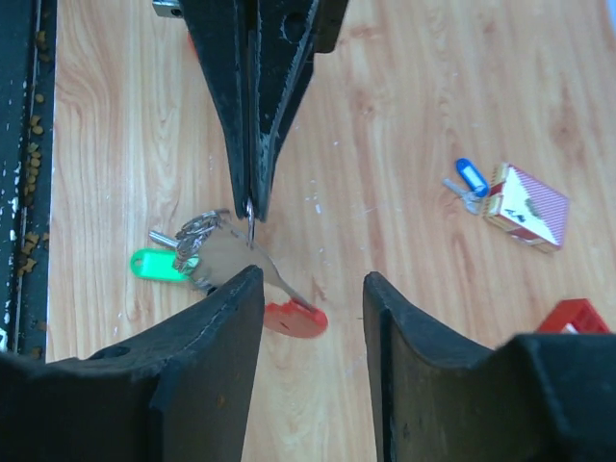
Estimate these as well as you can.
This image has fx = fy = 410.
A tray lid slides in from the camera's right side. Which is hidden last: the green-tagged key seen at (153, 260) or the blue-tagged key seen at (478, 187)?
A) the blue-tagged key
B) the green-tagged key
B

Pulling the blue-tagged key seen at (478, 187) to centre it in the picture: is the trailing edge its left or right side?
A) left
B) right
B

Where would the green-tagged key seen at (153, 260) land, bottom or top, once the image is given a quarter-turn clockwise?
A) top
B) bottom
A

